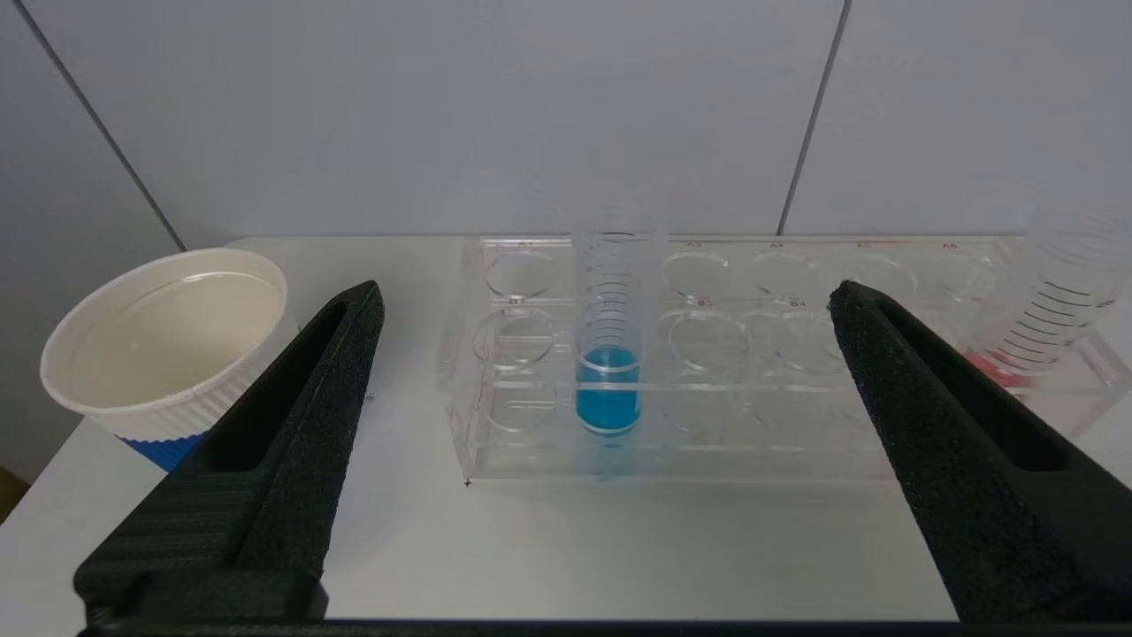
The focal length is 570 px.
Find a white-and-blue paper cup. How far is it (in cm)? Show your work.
Pixel: (164, 354)
Opposite edges: (92, 420), (251, 252)
Apparent size = sqrt((251 - 92)**2 + (420 - 252)**2) = 231 px
Physical size ~ 8.7 cm
Depth = focal length * physical size / apparent size = 570 * 8.7 / 231 = 21.5 cm
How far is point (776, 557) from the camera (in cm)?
23.2
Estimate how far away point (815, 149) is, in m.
0.32
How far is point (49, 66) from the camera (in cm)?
30.6
